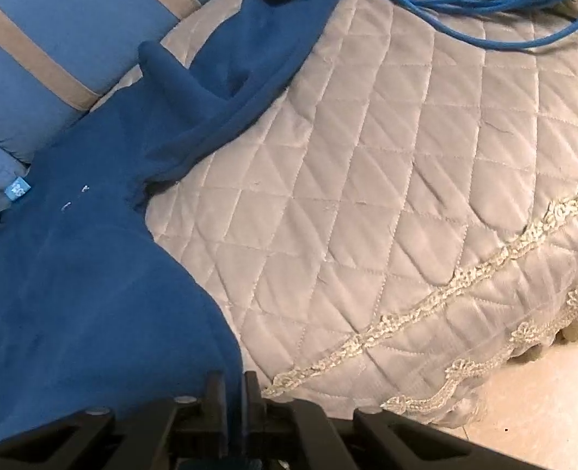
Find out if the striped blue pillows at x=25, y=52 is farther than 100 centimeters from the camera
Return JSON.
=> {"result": false}
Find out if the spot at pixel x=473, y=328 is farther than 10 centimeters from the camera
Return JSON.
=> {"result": true}
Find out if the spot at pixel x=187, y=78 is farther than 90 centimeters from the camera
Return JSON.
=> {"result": false}
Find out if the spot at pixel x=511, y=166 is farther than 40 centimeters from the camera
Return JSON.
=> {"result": false}
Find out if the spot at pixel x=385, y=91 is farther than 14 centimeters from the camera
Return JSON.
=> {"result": true}
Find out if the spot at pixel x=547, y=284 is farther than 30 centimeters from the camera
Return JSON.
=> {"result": false}
